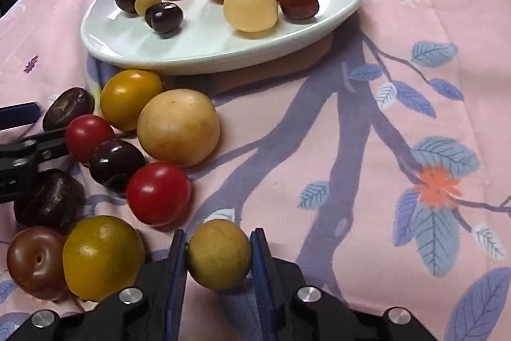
Could you tell me whether the small yellow-brown fruit seen at (219, 255) would fit into a gap 60 mm wide? Answer yes or no. -> yes
the depth at the yellow tomato? -> 169 mm
Which has the lower depth value, the pale yellow fruit seen at (178, 126) or the dark brown fruit seen at (68, 107)? -> the pale yellow fruit
